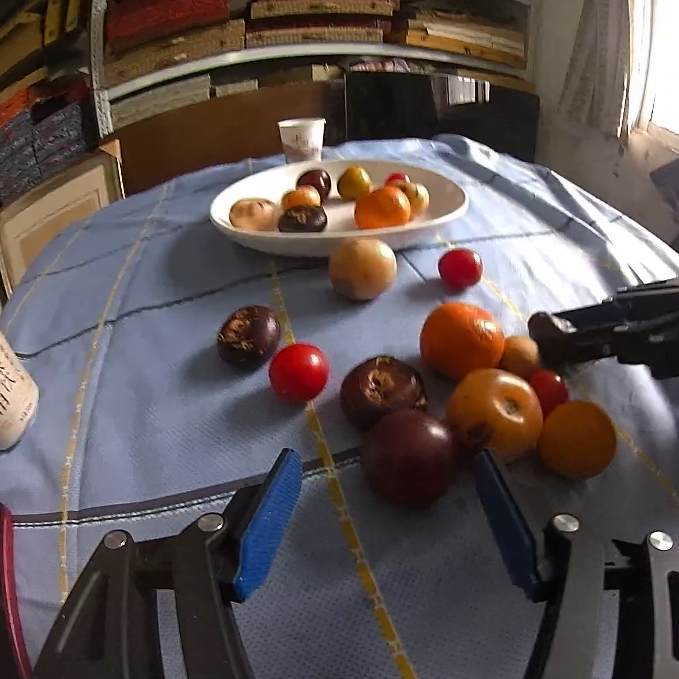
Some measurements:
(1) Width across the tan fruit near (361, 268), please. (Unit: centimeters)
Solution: 4.5 cm
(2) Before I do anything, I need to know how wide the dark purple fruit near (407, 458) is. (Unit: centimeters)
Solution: 3.7 cm
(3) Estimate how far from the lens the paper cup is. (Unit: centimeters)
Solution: 41.4 cm
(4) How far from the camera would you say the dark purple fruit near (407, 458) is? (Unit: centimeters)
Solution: 12.4 cm
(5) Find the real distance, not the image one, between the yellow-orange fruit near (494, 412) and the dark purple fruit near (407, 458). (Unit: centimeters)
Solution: 4.1 cm
